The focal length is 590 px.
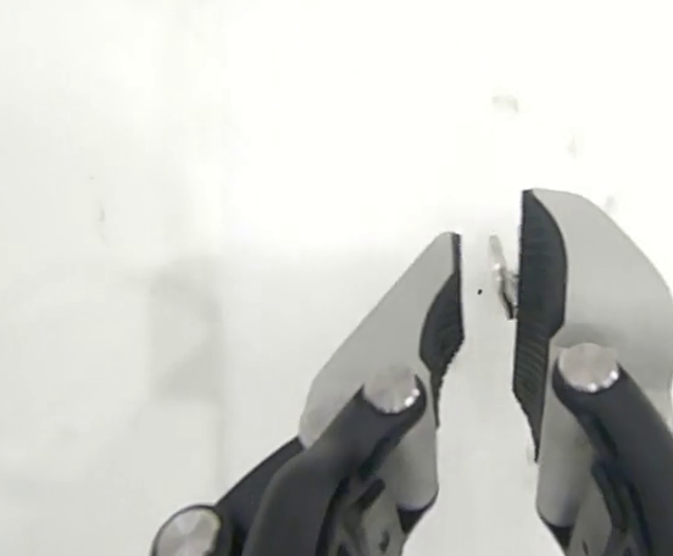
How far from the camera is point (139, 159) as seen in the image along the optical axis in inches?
6.30

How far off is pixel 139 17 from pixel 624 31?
0.431 feet

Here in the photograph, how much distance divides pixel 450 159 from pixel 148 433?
105mm

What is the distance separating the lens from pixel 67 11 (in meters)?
0.163

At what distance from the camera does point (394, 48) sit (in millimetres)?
150

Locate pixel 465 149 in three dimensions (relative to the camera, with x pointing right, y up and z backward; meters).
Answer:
(0.034, 0.034, -0.147)

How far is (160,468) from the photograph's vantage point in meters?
0.161

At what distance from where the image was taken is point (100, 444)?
163 mm

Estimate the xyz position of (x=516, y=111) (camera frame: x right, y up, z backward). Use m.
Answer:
(0.048, 0.045, -0.146)

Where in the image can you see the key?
(505, 273)

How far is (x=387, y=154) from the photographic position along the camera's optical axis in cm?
15.0

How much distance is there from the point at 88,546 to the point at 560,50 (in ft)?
0.589

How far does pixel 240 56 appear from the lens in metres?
0.156

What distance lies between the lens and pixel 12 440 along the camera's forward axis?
0.166 meters

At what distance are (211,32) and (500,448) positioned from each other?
0.133 metres
